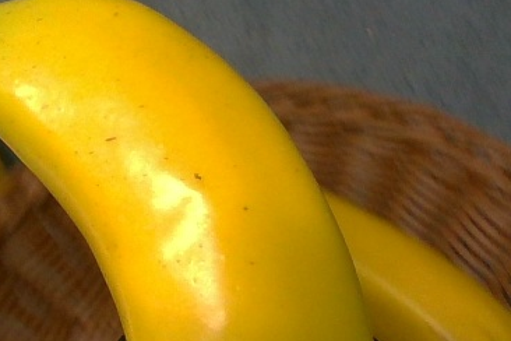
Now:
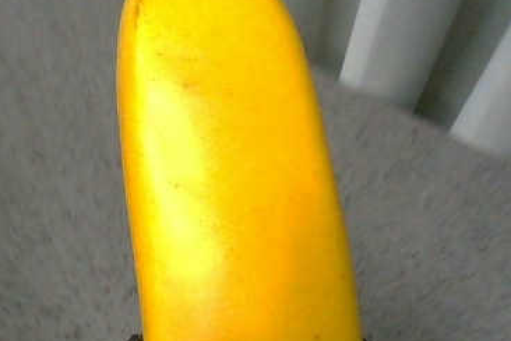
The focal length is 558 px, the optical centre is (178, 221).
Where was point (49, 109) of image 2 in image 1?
out of view
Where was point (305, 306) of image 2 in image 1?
moved
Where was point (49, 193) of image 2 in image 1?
out of view
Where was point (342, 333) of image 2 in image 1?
on the gripper
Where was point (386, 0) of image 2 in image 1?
out of view
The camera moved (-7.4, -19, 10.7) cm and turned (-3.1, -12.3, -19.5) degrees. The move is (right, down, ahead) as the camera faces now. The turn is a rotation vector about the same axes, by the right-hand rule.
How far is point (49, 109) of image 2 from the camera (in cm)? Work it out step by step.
Same point in image 1: out of view, so can't triangulate
Depth by eye ≈ 31.5 cm
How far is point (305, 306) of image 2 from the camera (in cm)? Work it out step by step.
Same point in image 1: it moved, so can't triangulate
Depth by eye ≈ 7.0 cm
